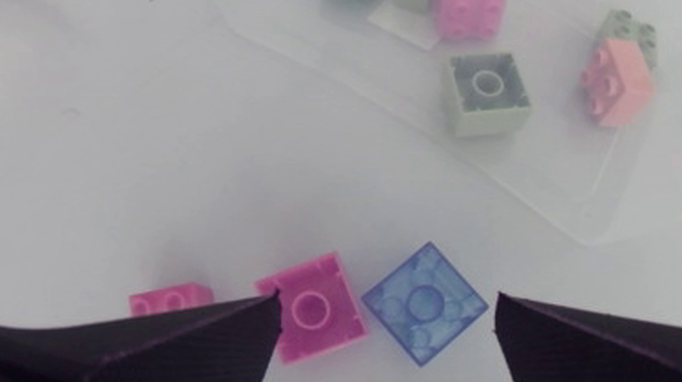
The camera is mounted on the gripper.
(1) Check whether the blue brick at (423, 301) measures more than 1 cm from side to side. Write 1 for yes and 0 for no.
Solution: 1
